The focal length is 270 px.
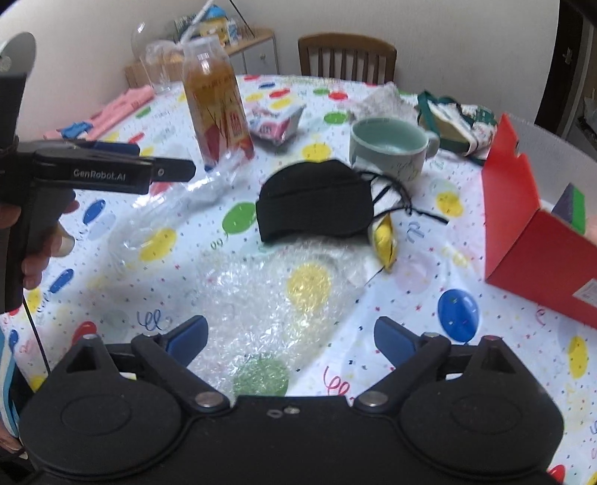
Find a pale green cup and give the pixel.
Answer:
[387,145]

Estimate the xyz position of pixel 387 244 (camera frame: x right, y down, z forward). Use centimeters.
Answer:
(8.2, -0.8, 22.9)

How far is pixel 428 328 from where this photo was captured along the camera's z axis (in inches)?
8.41

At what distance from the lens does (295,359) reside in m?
0.211

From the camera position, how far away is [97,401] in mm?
45

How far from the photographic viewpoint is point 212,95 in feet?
0.906

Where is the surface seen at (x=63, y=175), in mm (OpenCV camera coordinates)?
(-133, -46, 116)

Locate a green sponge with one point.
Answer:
(572, 207)

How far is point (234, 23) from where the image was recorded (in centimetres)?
82.3

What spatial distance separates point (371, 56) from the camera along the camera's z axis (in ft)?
3.038

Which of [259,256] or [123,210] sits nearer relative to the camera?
[259,256]

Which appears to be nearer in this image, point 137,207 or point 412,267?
point 412,267

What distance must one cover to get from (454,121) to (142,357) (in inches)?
18.61

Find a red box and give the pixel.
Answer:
[537,239]

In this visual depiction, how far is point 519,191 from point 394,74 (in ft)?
3.673

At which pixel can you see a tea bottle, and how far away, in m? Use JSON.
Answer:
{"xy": [216, 105], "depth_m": 0.287}

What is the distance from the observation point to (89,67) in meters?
0.587

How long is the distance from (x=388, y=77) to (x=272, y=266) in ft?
3.511

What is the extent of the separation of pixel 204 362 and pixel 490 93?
139.0cm

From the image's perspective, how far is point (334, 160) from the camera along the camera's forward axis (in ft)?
0.987

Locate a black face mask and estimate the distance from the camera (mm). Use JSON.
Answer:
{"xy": [315, 201], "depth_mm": 266}
